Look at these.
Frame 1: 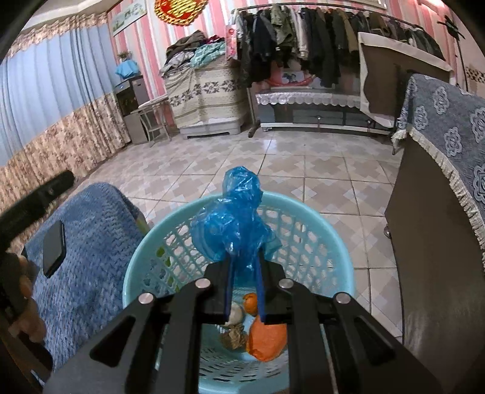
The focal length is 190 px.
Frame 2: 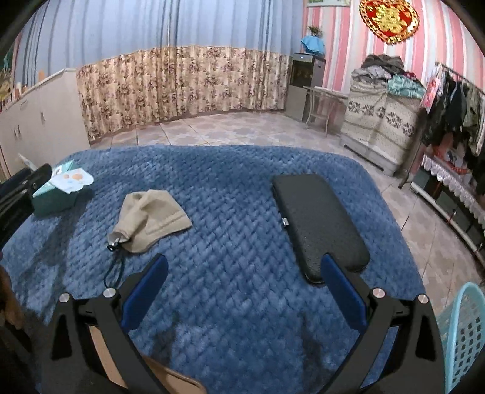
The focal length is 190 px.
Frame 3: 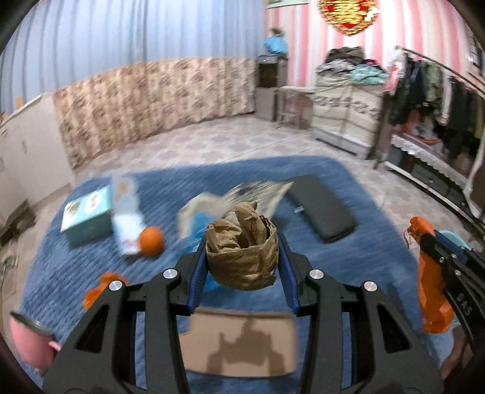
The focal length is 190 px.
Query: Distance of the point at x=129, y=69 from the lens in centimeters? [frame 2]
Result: 139.6
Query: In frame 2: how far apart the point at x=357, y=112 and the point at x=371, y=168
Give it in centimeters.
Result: 60.6
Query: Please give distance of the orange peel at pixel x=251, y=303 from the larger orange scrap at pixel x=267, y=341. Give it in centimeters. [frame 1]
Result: 7.5
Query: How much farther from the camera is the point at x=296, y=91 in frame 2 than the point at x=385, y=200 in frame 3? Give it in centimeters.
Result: 113.7
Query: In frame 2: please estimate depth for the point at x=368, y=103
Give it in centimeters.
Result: 136.8
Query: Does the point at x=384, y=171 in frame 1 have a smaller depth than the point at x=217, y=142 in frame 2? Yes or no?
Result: yes
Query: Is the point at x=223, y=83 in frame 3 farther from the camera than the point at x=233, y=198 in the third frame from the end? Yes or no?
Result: yes
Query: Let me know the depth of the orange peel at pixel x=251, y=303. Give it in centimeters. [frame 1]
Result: 28.0
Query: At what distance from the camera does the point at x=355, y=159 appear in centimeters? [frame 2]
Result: 163.2
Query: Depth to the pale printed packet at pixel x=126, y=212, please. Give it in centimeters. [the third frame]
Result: 27.6
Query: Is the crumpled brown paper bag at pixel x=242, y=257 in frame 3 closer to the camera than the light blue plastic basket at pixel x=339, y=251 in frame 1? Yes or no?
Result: yes
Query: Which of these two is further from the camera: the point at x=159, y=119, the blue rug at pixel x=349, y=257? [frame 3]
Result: point at x=159, y=119
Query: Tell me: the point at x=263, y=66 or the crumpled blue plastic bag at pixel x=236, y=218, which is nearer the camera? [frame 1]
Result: crumpled blue plastic bag at pixel x=236, y=218
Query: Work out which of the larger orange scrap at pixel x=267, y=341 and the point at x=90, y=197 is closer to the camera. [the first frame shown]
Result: larger orange scrap at pixel x=267, y=341
